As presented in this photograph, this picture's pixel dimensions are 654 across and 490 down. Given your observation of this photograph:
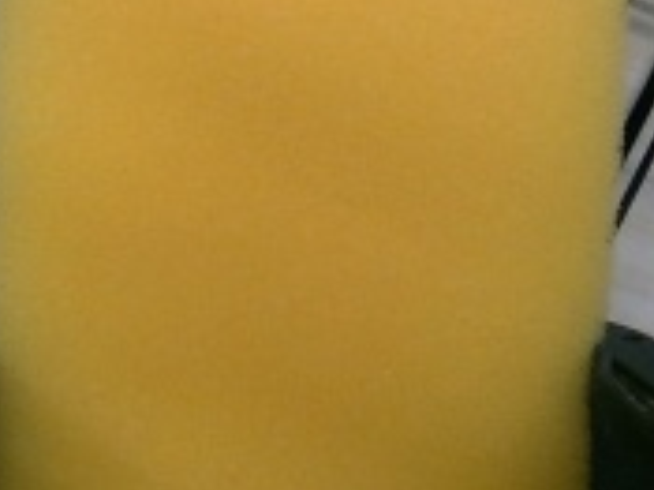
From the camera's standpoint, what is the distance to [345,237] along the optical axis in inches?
3.53

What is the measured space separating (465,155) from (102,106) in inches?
1.55

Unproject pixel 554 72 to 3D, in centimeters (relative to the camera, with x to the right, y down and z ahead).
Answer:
(2.4, -1.8, 9.2)

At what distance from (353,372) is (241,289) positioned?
0.050 ft

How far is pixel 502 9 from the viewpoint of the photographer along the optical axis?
9.2 centimetres

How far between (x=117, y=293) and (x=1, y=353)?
0.01m

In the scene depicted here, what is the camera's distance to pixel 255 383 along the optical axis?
3.47 inches

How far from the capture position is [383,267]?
3.54 inches

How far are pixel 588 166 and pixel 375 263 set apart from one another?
0.03 m

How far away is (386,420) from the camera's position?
0.294 feet

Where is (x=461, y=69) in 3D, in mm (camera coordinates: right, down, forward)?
(14, -18, 91)

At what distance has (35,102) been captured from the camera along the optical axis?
8.6 cm

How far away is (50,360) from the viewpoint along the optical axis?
0.282 feet

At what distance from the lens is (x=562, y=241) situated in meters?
0.09

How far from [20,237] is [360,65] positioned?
41 millimetres

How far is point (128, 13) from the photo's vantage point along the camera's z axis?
87 millimetres

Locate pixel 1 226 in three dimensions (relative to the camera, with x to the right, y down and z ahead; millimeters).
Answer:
(-36, -2, 86)
